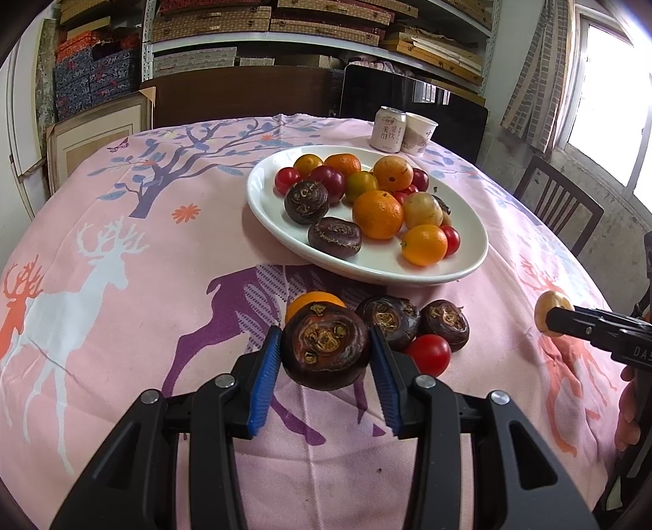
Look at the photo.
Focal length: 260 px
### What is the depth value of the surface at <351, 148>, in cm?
It's 34.1 cm away.

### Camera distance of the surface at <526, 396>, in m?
It's roughly 0.133 m from the lens.

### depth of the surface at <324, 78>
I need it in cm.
Close to 97.0 cm.

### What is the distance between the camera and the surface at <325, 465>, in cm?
Depth: 10.3 cm.

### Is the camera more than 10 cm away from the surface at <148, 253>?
Yes

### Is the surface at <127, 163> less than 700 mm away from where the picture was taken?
Yes

